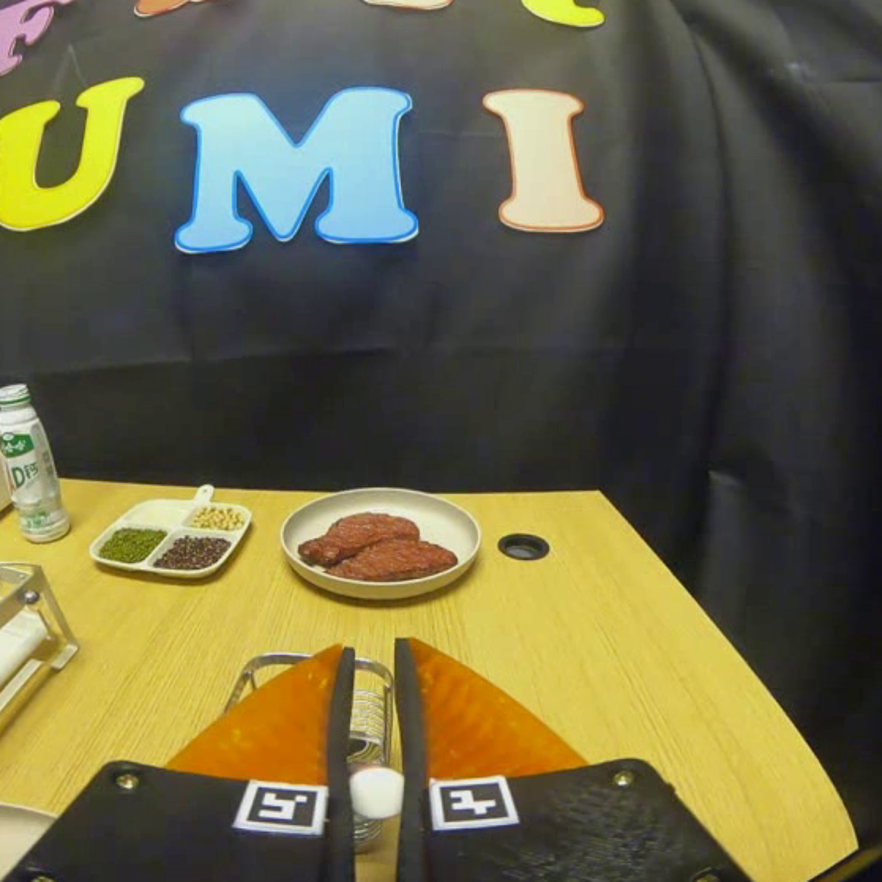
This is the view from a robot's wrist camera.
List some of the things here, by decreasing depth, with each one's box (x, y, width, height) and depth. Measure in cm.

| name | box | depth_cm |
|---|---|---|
| blue letter M | [175, 87, 243, 165] | 64.5 |
| white plate | [279, 488, 202, 113] | 57.0 |
| brown meat piece | [298, 513, 122, 53] | 53.0 |
| brown meat piece | [328, 541, 130, 41] | 48.0 |

